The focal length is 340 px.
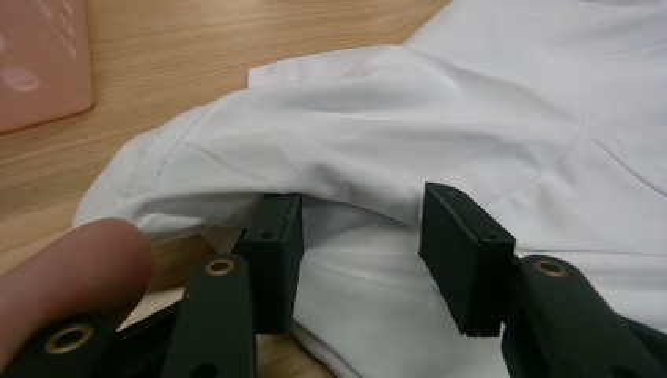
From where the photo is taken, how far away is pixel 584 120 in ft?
0.456

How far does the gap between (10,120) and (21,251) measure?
5.3 cm

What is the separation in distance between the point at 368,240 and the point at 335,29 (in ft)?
0.405

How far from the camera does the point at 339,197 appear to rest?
98 millimetres

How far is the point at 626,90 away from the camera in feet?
0.520

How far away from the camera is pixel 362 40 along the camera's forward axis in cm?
17.0

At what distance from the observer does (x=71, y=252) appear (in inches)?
2.35

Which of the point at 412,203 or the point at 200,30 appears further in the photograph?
the point at 200,30

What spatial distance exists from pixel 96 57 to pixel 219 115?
0.105 meters

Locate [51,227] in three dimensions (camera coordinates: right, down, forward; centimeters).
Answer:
(-9.3, 1.3, 11.1)

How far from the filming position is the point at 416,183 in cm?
10.4

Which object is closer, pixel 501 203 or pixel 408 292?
pixel 408 292

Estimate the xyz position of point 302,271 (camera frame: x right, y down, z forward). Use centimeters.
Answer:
(-0.8, 2.2, 9.3)

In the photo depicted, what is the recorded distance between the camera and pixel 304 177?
0.312 ft

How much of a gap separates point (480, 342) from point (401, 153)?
0.189 feet

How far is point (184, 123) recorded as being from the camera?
0.094 meters

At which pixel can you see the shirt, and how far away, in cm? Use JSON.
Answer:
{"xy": [394, 118], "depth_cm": 12.0}

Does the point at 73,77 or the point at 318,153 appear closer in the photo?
the point at 318,153
